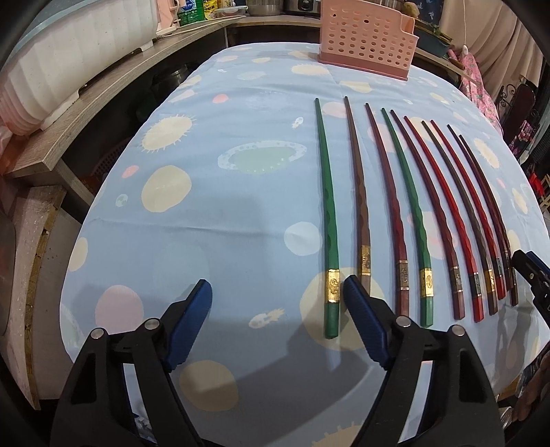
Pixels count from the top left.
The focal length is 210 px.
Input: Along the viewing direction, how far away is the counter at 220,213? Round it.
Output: 15 cm.
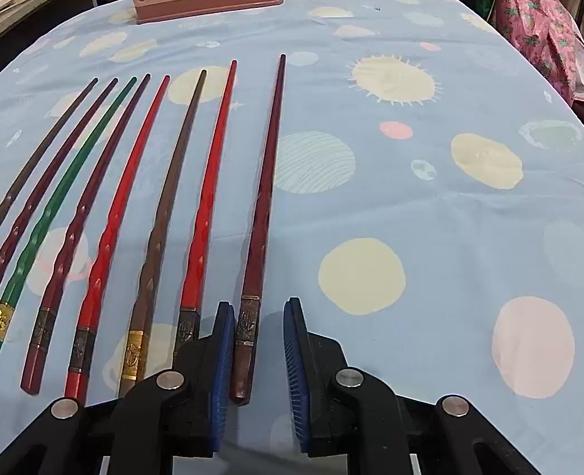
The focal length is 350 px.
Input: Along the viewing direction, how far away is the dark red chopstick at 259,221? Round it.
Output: 16 cm.
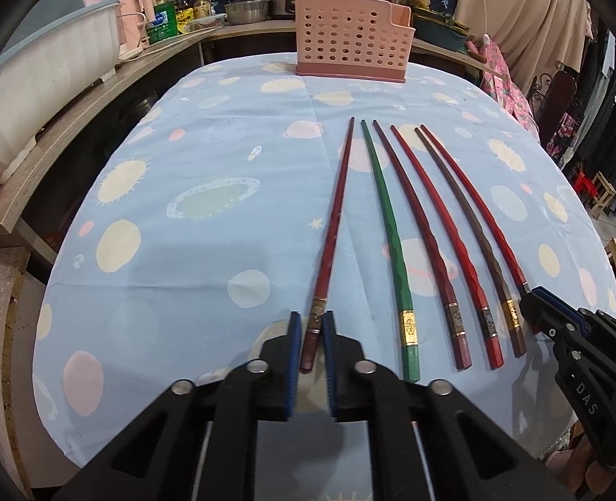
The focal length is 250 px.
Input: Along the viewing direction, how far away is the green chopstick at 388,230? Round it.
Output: 16 cm.
